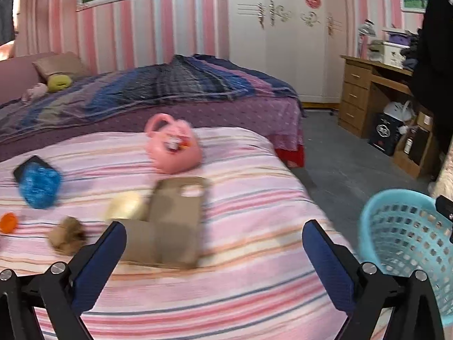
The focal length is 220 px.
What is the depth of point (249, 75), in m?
1.100
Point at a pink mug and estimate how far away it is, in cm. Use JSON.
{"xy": [173, 147], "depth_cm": 31.7}
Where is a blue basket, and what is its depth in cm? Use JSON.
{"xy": [387, 231], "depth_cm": 28.4}
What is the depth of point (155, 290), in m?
0.175
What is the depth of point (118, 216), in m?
0.246
